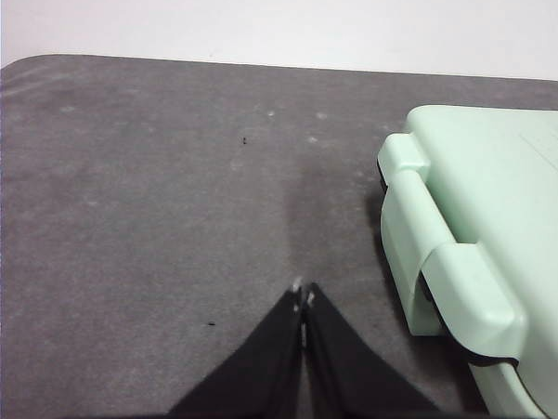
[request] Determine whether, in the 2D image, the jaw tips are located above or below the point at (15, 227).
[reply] below
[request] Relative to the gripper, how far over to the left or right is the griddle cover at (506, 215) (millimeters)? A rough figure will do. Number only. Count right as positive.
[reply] +102
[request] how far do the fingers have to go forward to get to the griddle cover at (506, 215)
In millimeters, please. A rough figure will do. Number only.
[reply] 94
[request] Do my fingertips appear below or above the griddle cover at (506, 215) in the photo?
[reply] below
